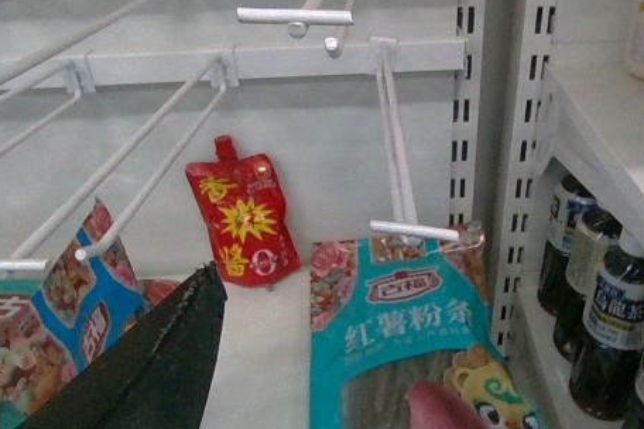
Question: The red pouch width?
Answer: approx. 88 millimeters

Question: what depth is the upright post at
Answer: approx. 593 millimeters

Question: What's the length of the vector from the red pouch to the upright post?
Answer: approx. 331 millimeters

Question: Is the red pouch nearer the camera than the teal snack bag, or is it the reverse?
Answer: the teal snack bag

